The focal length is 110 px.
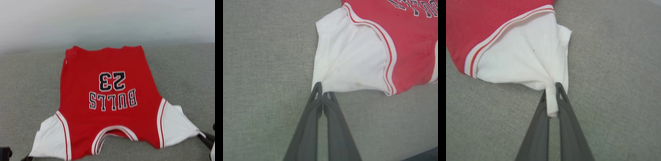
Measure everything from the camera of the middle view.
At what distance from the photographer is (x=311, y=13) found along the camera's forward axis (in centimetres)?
16.5

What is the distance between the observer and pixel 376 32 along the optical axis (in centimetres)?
15.5

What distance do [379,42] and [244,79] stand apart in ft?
0.582

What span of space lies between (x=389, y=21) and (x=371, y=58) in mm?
85

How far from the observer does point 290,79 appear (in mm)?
133

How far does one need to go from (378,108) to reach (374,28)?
0.114 m

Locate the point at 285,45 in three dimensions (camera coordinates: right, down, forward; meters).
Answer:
(-0.061, -0.046, 0.142)

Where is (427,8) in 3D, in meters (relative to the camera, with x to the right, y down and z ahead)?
(0.198, -0.148, 0.212)

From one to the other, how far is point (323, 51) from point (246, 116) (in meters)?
0.117

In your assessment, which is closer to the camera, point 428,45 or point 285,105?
point 285,105

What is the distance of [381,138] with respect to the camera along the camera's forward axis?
143mm

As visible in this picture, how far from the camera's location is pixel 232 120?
0.368 feet

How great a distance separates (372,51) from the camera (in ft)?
0.467

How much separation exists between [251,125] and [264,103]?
0.085 ft

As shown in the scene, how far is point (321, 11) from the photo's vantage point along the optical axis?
170 millimetres

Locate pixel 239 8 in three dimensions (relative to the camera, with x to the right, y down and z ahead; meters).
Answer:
(-0.136, -0.108, 0.148)

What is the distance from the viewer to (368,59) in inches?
5.53

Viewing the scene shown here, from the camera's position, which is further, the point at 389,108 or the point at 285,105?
the point at 389,108

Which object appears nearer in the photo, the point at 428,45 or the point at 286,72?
the point at 286,72

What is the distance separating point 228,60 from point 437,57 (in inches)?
11.49

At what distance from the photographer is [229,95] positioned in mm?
117
